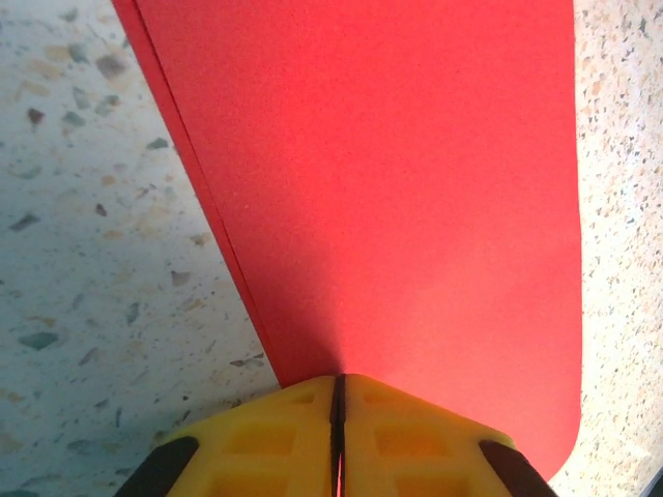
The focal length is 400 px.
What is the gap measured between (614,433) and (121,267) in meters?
0.25

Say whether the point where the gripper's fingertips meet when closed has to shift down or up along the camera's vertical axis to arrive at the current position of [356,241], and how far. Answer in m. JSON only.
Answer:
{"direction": "up", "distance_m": 0.036}

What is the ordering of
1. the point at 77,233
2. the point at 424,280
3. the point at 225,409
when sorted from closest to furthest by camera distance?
the point at 77,233 → the point at 225,409 → the point at 424,280

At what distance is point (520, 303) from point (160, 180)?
0.362 ft

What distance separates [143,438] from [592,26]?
0.481ft

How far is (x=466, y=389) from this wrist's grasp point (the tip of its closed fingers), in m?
0.05

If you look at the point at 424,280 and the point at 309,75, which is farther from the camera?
the point at 424,280

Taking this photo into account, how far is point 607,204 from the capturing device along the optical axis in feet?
0.46

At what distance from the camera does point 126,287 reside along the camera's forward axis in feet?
0.21

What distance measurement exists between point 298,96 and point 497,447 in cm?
6.5

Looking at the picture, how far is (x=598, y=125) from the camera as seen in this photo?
124mm

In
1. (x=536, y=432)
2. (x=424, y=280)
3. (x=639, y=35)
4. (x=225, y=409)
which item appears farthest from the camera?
(x=536, y=432)

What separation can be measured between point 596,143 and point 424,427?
0.11 meters

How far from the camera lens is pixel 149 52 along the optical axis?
57 mm

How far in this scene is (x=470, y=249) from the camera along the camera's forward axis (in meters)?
0.11

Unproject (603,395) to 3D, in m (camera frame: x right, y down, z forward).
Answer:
(0.126, 0.068, 0.185)

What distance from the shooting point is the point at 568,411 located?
0.17 m

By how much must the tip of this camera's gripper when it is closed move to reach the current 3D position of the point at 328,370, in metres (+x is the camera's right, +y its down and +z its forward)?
(-0.002, -0.007, -0.003)

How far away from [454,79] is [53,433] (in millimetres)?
100

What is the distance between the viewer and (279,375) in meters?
0.08

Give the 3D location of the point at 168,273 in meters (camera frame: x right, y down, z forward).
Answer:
(-0.027, 0.004, 0.066)

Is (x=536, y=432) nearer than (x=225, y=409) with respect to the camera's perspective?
No

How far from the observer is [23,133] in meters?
0.05

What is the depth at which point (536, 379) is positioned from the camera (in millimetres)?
144

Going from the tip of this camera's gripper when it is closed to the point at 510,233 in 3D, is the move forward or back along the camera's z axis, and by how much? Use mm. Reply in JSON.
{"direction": "forward", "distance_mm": 20}

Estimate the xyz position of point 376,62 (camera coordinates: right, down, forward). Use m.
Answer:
(0.009, -0.035, 0.077)
